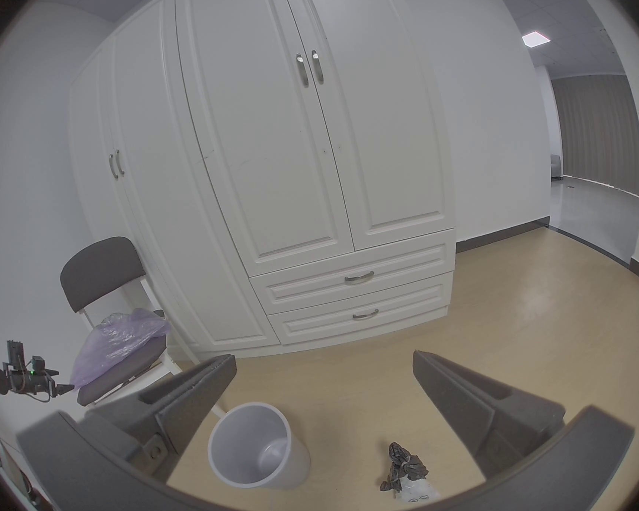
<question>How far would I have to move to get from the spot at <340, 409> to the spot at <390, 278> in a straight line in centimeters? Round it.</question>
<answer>51</answer>
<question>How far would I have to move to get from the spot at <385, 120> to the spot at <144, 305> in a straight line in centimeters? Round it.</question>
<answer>127</answer>
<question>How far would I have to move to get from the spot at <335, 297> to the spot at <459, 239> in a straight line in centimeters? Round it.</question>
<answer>113</answer>
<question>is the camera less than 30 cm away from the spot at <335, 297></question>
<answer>no</answer>
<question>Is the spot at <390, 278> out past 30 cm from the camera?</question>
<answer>yes</answer>
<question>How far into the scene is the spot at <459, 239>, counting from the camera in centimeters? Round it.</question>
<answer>123</answer>
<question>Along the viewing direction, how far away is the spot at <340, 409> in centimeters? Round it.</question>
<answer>56</answer>
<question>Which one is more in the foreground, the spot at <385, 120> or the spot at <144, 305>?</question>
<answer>spot at <385, 120></answer>
